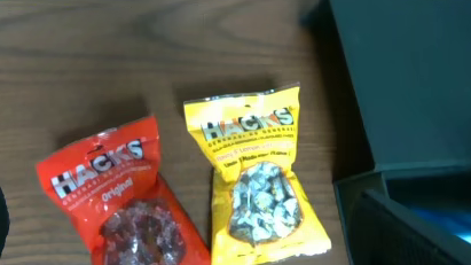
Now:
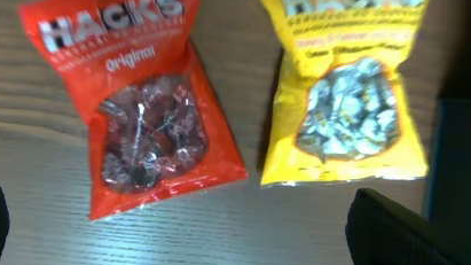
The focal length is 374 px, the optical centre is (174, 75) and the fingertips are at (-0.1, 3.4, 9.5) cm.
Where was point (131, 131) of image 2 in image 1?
[126, 246]
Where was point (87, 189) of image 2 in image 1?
out of view
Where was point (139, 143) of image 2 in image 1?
[134, 255]
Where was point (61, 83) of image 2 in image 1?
[68, 220]
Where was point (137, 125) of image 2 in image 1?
[131, 240]
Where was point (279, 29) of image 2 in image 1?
[204, 150]
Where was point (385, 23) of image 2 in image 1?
[271, 137]
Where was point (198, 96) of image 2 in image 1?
[174, 215]
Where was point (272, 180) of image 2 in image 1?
out of view
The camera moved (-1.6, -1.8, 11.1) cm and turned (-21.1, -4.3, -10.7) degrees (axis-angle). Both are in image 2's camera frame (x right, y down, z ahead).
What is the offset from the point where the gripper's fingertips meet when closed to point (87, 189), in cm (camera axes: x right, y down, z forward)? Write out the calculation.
In image 1: out of view, so can't triangulate
Estimated depth ≈ 27.0 cm
Right of the camera = (x − centre x) × depth / focal length = (87 − 174) × 27.0 / 374 = -6.3 cm
Down from the camera = (y − centre y) × depth / focal length = (189 − 75) × 27.0 / 374 = 8.2 cm
From the fingertips = (right, down, depth) − fingertips = (-6.3, 8.2, 27.0) − (-0.1, 3.4, 9.5) = (-6.2, 4.8, 17.5) cm
If I closed now, would that point be between the fingertips? no
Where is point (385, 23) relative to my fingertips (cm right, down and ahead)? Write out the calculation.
In image 1: (271, 137)
Lens distortion: small
Corrected for the turn = (271, 137) rotated by (21.1, 4.3, 10.7) degrees = (301, 18)
Parallax in x = 301 − 385 = -84 px
Pixels from centre = 301 − 174 = 127 px
Depth = (focal length × move right − pixels from centre × move ahead) / parallax = (374 × (-1.6) − 127 × 11.1) / (-84) = (-598.4 − 1409.7) / (-84) = -2008.1 / (-84) = 23.9 cm
Right of the camera = (x − centre x) × depth / focal length = (385 − 174) × 23.9 / 374 = 13.5 cm
Down from the camera = (y − centre y) × depth / focal length = (23 − 75) × 23.9 / 374 = -3.3 cm
From the fingertips = (right, down, depth) − fingertips = (13.5, -3.3, 23.9) − (-0.1, 3.4, 9.5) = (13.6, -6.7, 14.4) cm
If I closed now, would that point be between the fingertips? no
